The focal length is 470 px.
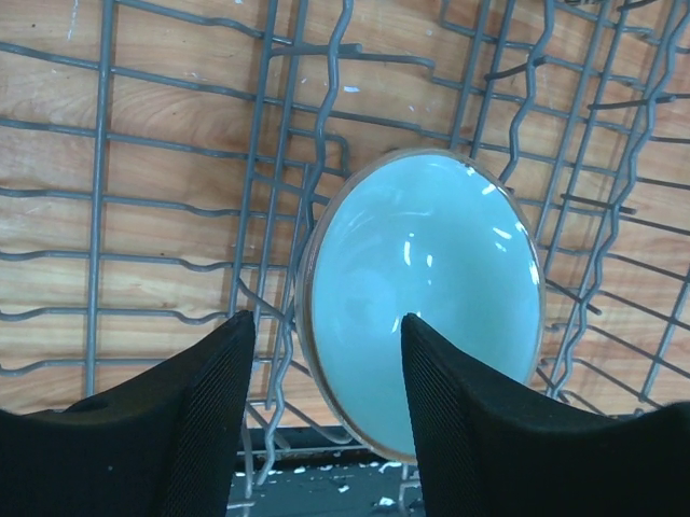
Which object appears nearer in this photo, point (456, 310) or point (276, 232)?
point (456, 310)

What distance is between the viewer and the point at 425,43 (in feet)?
0.839

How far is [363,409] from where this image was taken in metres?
0.161

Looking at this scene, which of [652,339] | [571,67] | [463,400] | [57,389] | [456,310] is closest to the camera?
[463,400]

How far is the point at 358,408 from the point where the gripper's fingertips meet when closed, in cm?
3.5

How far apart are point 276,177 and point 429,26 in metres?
0.117

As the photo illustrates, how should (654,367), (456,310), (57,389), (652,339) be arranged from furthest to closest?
(652,339) → (654,367) → (57,389) → (456,310)

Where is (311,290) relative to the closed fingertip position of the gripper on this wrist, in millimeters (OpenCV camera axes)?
(-5, -10, 1)

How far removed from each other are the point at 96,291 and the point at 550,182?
0.283 m

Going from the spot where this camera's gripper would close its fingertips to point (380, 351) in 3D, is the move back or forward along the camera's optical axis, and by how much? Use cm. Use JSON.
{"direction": "forward", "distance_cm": 4.1}

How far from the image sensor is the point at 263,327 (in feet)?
0.893

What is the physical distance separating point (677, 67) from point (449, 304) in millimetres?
265

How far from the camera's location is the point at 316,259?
0.151 m

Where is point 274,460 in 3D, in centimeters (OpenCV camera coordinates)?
(-4.7, 13.5, 30.7)

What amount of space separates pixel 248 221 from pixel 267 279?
36mm

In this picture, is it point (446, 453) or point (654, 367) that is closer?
point (446, 453)

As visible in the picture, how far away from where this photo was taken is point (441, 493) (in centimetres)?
9.5

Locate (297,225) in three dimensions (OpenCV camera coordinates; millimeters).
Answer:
(-27, -18, 259)

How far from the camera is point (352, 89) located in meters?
0.249

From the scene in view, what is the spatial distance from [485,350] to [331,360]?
88 millimetres

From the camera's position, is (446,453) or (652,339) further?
(652,339)

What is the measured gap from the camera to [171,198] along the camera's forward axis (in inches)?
9.10

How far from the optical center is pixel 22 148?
0.657 ft

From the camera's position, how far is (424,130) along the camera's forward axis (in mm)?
270

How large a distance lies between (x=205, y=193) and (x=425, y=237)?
114mm

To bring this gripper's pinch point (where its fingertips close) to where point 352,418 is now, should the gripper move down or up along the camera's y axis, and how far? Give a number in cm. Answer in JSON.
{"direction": "down", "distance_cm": 3.3}

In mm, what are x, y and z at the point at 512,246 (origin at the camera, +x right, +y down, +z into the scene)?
(74, -5, 208)
